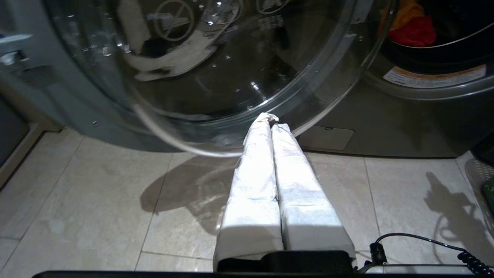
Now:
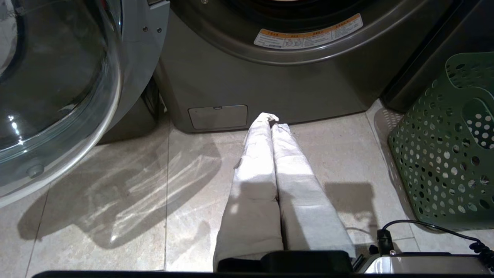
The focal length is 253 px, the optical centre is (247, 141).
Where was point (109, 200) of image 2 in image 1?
[216, 193]
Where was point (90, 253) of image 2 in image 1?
[198, 235]
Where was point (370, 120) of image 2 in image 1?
[461, 167]
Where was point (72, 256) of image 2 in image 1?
[183, 234]
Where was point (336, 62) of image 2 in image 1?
[451, 104]
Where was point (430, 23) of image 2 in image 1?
out of view
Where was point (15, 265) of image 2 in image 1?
[136, 230]
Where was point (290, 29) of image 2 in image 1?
[419, 70]
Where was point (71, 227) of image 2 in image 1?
[183, 209]
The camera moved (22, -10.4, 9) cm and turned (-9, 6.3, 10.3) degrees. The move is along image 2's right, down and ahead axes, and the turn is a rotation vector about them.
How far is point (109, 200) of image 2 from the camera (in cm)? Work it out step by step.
In image 1: (216, 193)
Lens distortion: small
Without the rotation = (216, 193) rotated by (9, -6.3, -10.3) degrees = (195, 160)
Shift in x = 195 - 109 = 86 px
Pixels from centre = 195 - 247 = -52 px
Depth = (focal length · move right - pixels from centre · move ahead) / shift = (253 · 22 - (-52) · 9) / 86 = (5566 - (-468)) / 86 = 6034 / 86 = 70.2 cm
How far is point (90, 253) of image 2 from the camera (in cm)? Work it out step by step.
In image 1: (198, 235)
Lens distortion: small
Without the rotation = (198, 235) rotated by (9, -6.3, -10.3) degrees = (185, 203)
Shift in x = 185 - 90 = 95 px
Pixels from centre = 185 - 247 = -62 px
Depth = (focal length · move right - pixels from centre · move ahead) / shift = (253 · 22 - (-62) · 9) / 95 = (5566 - (-558)) / 95 = 6124 / 95 = 64.5 cm
